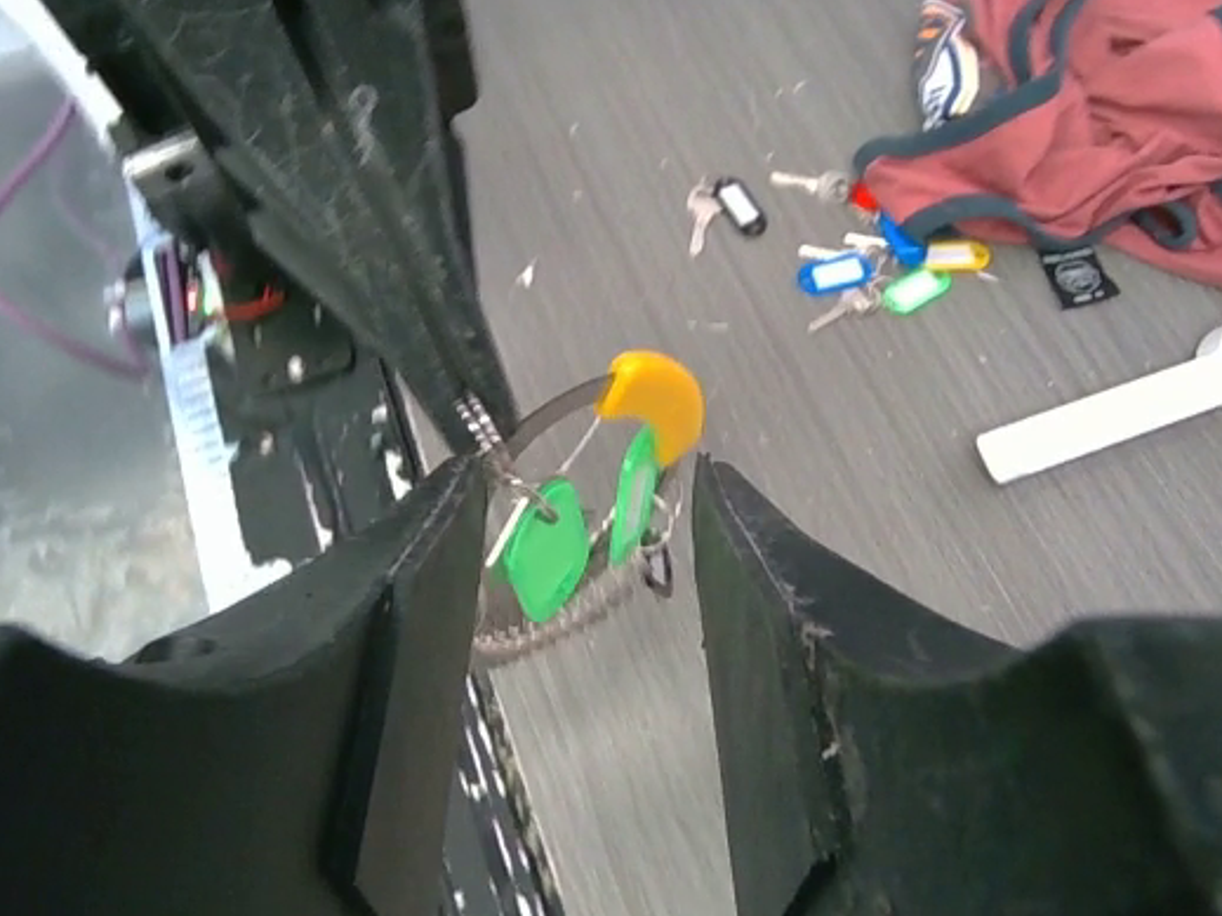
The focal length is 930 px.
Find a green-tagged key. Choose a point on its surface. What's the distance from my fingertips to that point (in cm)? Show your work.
Where the fingertips would meet: pixel (585, 479), depth ≈ 14.9 cm
Green-tagged key: pixel (547, 556), depth ≈ 19.6 cm
Forward = object depth − fingertip depth = 19.6 − 14.9 = 4.7 cm
Right of the fingertips ≈ -0.9 cm
Down from the fingertips ≈ 2.2 cm
Distance = √(forward² + right² + down²) = √(4.7² + (-0.9)² + 2.2²) = 5.3 cm
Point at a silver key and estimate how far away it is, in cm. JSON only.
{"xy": [829, 187], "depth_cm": 62.1}
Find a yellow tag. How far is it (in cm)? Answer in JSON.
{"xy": [945, 253], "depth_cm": 59.2}
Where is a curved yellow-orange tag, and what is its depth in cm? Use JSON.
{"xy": [651, 392], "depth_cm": 21.3}
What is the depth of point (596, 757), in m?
0.482
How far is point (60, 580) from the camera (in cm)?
52.8
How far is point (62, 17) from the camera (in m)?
0.151
